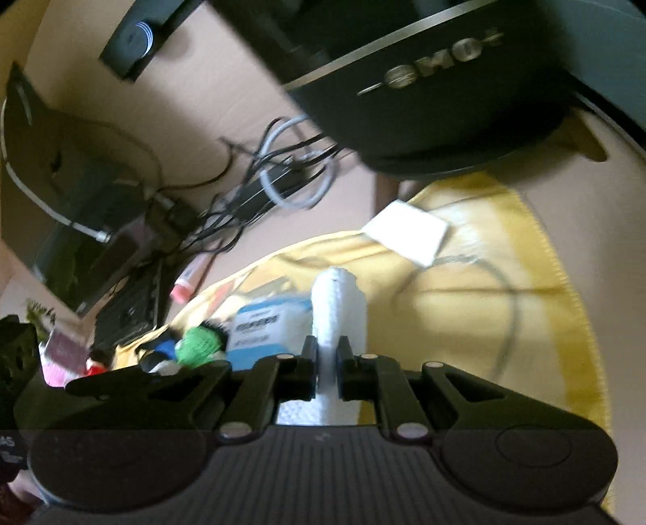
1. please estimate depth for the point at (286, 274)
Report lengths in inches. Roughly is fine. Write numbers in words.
twelve inches
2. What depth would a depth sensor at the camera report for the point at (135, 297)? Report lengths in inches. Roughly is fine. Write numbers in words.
nineteen inches
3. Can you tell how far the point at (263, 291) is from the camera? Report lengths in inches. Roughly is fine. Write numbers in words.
twelve inches
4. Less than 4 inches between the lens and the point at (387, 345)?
no
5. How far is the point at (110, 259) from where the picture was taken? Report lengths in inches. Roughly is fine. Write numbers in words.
eighteen inches
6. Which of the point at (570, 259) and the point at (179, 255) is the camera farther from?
the point at (179, 255)
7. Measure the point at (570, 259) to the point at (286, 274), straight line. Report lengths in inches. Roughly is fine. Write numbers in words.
ten inches
